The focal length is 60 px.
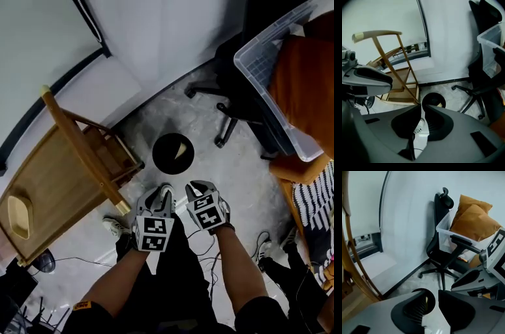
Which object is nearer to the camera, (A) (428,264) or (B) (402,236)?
(B) (402,236)

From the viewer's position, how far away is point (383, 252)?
1.954ft

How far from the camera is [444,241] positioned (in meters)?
0.569

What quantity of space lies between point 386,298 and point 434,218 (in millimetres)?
971

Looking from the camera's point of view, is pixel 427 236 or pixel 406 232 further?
pixel 427 236

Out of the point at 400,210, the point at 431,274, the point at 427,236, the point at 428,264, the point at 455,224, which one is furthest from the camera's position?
the point at 428,264

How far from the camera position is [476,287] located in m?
0.071

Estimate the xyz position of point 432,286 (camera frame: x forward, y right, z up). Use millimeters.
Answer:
(757, 121, -484)

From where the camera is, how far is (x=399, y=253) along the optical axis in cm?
49.5

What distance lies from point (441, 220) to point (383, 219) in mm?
493

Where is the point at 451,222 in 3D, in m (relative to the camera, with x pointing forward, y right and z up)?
(0.810, 0.415, 0.470)

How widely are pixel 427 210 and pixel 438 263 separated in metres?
0.800

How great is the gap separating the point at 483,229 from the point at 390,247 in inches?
29.24

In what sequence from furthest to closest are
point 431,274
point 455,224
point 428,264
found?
1. point 428,264
2. point 431,274
3. point 455,224

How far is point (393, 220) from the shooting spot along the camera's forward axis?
1.133ft

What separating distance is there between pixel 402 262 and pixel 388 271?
0.158 metres

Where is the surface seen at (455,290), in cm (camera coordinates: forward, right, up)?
(11.7, 8.0, -9.6)

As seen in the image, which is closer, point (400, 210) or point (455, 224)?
point (400, 210)

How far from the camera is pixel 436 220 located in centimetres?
50.8

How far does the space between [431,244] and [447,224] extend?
1.112 ft

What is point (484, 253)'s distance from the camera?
0.295 feet

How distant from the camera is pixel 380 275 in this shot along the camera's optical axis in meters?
0.382

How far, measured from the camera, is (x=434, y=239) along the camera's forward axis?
1.975 feet
